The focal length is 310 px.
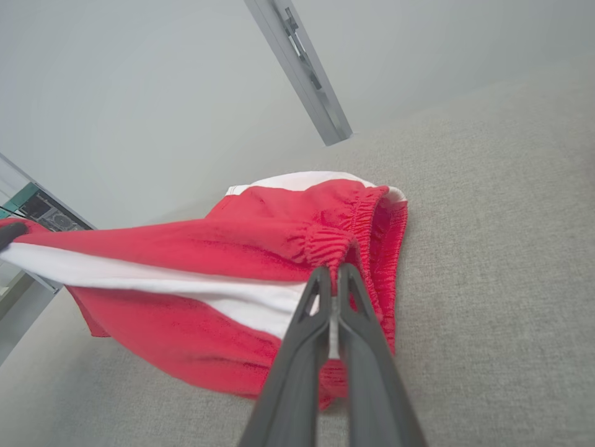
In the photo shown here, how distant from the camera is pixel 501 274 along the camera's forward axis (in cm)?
15.4

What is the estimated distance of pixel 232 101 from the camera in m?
0.714

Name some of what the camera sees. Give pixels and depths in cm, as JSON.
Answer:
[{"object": "garment", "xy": [181, 248], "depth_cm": 17.6}]

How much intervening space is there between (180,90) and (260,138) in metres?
0.198

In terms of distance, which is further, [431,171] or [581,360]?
[431,171]

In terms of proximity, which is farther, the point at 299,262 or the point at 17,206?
the point at 17,206

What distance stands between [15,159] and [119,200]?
1.132 ft

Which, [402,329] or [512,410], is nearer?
[512,410]

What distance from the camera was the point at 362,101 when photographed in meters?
0.641

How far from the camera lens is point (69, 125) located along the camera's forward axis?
89.1 centimetres

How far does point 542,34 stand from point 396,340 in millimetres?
600

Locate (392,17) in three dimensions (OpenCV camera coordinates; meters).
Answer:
(0.162, -0.354, 0.531)

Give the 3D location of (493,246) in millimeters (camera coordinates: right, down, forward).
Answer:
(116, 13, 169)

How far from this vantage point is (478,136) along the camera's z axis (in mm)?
256

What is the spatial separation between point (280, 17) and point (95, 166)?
71.9cm

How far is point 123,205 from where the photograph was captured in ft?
3.505

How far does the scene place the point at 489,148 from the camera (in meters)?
0.236

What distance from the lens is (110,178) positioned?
39.21 inches
